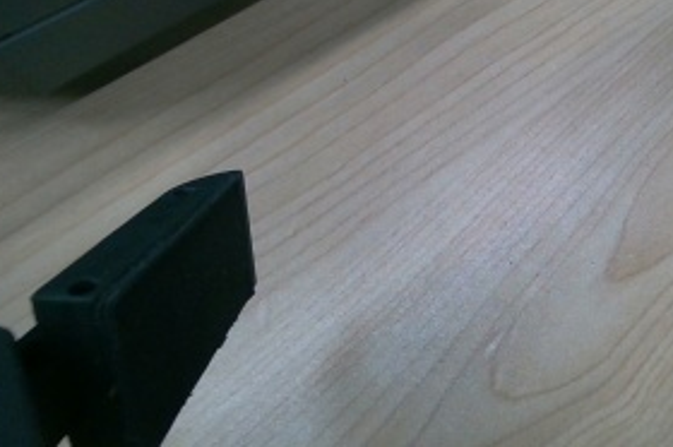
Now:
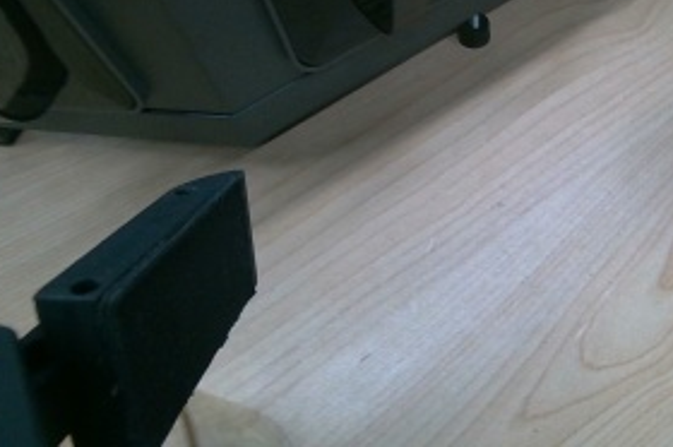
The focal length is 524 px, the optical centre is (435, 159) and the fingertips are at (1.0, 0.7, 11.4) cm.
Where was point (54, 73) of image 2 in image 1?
out of view
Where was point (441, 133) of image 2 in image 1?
[323, 76]
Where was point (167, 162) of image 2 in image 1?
out of view
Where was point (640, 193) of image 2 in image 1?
[585, 149]
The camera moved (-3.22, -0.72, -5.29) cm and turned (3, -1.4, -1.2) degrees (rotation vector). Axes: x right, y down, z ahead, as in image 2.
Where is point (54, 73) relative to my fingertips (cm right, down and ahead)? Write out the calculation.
In image 1: out of view, so can't triangulate
Depth by eye ≈ 16.8 cm
Right of the camera ≈ -12.4 cm
Down from the camera ≈ -2.8 cm
Offset = (right, down, depth) − fingertips = (-12.4, -2.8, 16.8) − (1.0, 0.7, 11.4) = (-13.4, -3.5, 5.4) cm
Between the fingers? no
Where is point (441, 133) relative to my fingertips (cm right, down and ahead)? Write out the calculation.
In image 1: (323, 76)
Lens distortion: small
Without the rotation = (323, 76) rotated by (-3, 1.4, 1.2) degrees = (339, 102)
Parallax in x = 339 − 441 = -102 px
Pixels from centre = 339 − 435 = -96 px
Depth = (focal length × move right − pixels from centre × move ahead) ÷ parallax = (524 × (-3.22) − (-96) × (-5.29)) ÷ (-102) = (-1687.28 − 507.84) ÷ (-102) = -2195.12 ÷ (-102) = 21.5 cm
Right of the camera = (x − centre x) × depth ÷ focal length = (441 − 435) × 21.5 ÷ 524 = 0.2 cm
Down from the camera = (y − centre y) × depth ÷ focal length = (133 − 159) × 21.5 ÷ 524 = -1.1 cm
Offset = (right, down, depth) − fingertips = (0.2, -1.1, 21.5) − (1.0, 0.7, 11.4) = (-0.8, -1.8, 10.1) cm
Between the fingers? no
